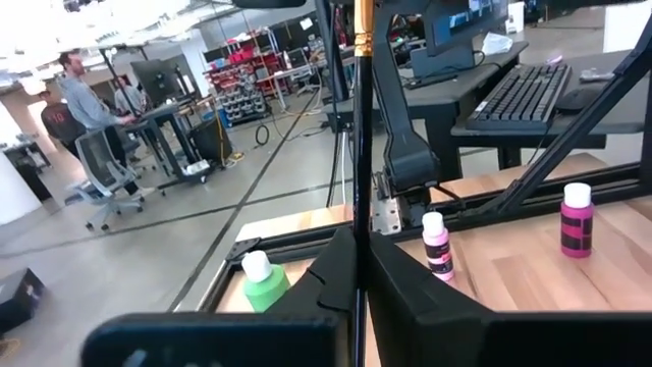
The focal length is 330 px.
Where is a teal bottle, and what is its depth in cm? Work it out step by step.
Position in the image: (266, 283)
Edge pixels: (245, 286), (283, 270)
Apparent span = sqrt((283 - 245)**2 + (286 - 270)**2) = 41 px
True span ~ 4.5 cm
Distance = focal length * true span / apparent span = 330 * 4.5 / 41 = 36.2 cm
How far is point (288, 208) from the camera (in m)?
2.69
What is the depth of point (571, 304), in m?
0.38
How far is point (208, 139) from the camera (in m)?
4.12
